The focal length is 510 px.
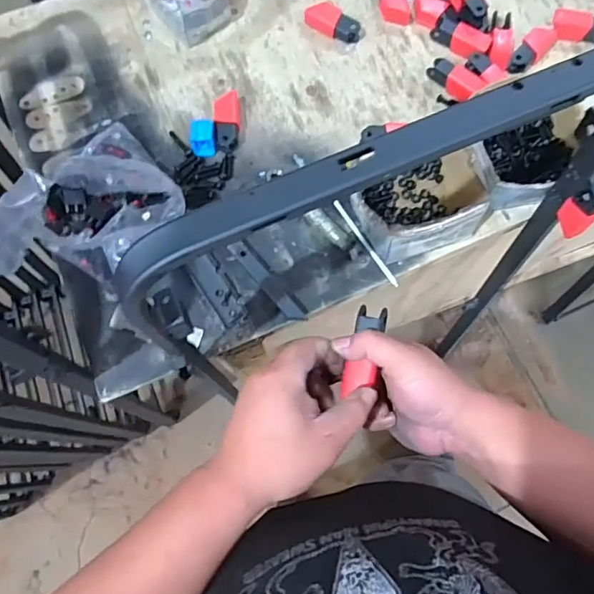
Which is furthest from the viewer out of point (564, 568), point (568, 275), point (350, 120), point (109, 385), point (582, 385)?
point (568, 275)

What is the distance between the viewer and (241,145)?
2.389ft

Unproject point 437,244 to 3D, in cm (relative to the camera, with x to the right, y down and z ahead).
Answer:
(18.5, -6.9, 67.0)

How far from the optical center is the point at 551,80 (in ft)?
1.240

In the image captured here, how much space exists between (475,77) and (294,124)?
0.882ft

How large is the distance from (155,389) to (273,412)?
1038mm

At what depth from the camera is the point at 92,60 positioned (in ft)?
2.527

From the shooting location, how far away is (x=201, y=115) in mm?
741

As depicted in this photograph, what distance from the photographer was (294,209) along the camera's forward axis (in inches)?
14.09

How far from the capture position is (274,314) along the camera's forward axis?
0.659 metres

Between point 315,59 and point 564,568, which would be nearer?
point 564,568

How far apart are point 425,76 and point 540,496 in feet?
2.034

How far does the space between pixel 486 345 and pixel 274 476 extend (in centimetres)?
117.7

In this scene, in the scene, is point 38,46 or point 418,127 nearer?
point 418,127

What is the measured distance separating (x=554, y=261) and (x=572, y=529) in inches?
47.32

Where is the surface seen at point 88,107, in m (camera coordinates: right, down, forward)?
(-0.306, -0.278, 0.747)

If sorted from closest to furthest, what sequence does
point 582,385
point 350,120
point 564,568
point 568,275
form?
point 564,568 < point 350,120 < point 582,385 < point 568,275

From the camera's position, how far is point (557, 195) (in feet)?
2.026

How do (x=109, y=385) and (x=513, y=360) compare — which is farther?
(x=513, y=360)

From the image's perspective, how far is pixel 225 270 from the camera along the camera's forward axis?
2.206 feet

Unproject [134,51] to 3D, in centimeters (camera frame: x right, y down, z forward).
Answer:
(-24.8, -37.4, 77.4)

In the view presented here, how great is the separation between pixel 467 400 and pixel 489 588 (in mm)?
160

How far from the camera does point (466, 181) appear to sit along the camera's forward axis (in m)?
0.683
